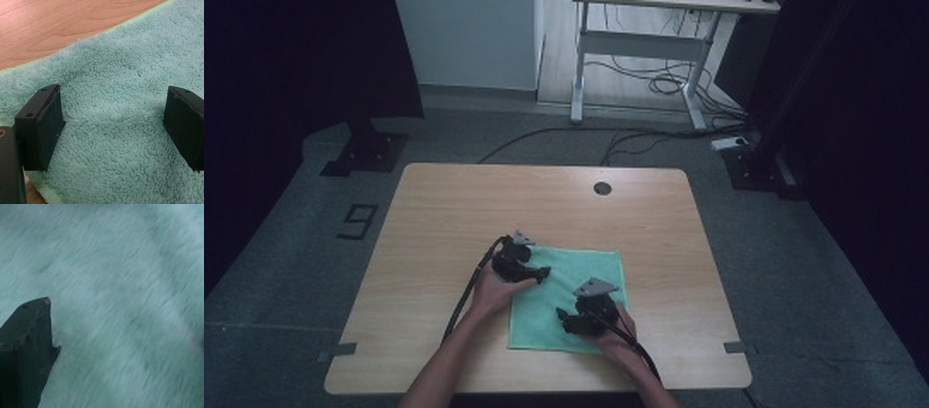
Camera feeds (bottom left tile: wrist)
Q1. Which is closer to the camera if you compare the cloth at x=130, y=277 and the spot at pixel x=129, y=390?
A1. spot at pixel x=129, y=390

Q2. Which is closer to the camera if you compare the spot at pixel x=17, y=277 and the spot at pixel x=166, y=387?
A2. spot at pixel x=166, y=387

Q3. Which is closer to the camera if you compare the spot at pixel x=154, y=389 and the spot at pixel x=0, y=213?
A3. spot at pixel x=154, y=389

